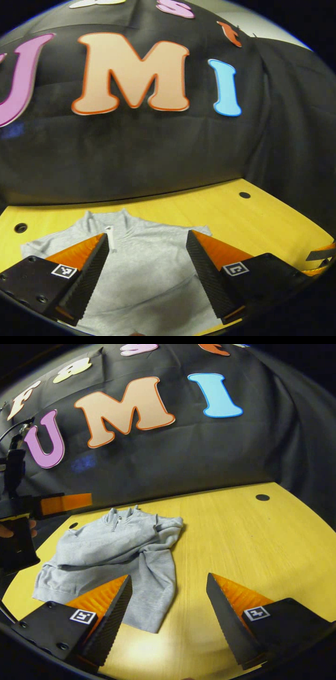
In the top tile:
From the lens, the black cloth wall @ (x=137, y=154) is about 44.2 cm away.
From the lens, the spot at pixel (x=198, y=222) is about 40.4 cm away.
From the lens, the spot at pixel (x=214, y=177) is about 61.5 cm away.
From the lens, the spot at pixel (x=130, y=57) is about 31.0 cm away.
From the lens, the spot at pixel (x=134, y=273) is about 20.9 cm away.
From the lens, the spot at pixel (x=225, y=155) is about 59.5 cm away.
